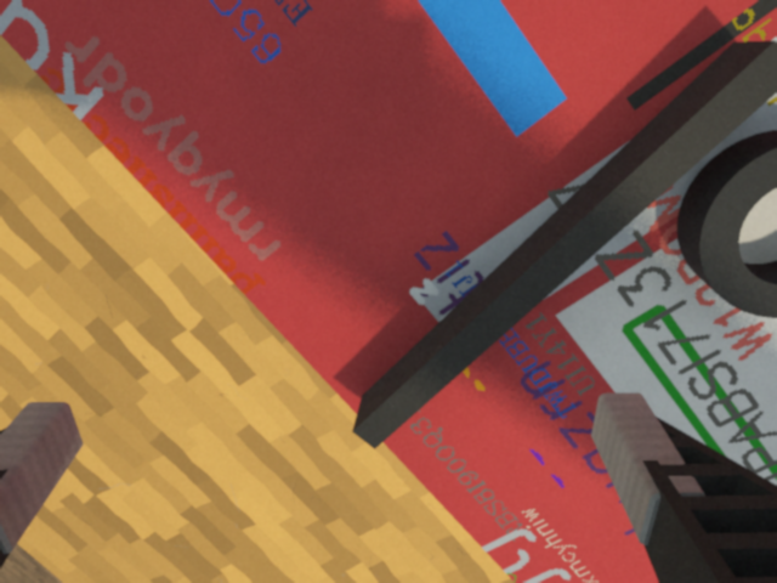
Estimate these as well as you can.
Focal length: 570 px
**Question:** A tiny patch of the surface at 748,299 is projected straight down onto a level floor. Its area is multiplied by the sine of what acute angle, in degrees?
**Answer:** 90°

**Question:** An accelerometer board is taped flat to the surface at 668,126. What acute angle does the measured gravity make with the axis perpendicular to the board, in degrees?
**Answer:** 90°

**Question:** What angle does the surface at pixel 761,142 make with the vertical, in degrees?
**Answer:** 0°

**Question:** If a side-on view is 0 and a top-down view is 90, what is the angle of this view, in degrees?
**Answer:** 67°

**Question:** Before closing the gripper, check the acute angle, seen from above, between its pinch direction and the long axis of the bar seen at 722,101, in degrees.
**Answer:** 48°

